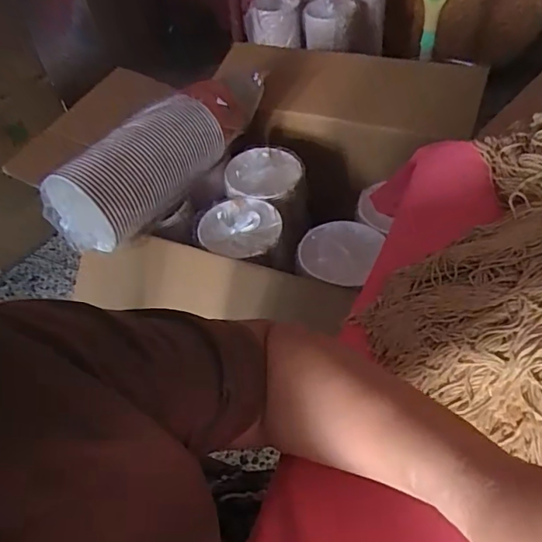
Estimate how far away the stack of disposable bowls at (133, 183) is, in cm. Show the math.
Endpoints: (57, 229), (215, 117)
Physical size ≈ 36.3 cm
Size in pixels = √((215 - 57)² + (229 - 117)²) = 194 px
Focal length ≈ 500 px
Distance = focal length · physical size / size in pixels = 500 · 36.3 / 194 = 93.6 cm
